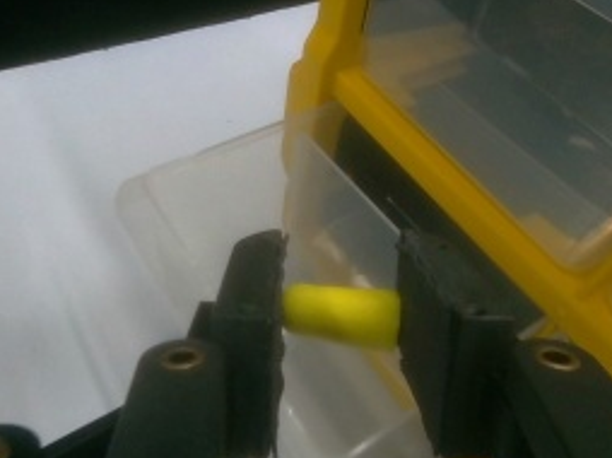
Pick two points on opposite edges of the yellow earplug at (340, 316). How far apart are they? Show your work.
Physical size ~ 1.1 cm
Edges: (338, 341), (343, 285)
Size in pixels = sqrt((343 - 338)**2 + (341 - 285)**2) = 56 px
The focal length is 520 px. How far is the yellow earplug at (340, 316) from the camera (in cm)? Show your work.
Depth = focal length * physical size / size in pixels = 520 * 1.1 / 56 = 10.2 cm
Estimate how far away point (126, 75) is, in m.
0.384
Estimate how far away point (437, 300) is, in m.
0.082
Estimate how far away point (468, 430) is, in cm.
7.9
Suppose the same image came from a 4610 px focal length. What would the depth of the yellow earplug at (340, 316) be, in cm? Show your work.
Depth = focal length * physical size / size in pixels = 4610 * 1.1 / 56 = 90.6 cm
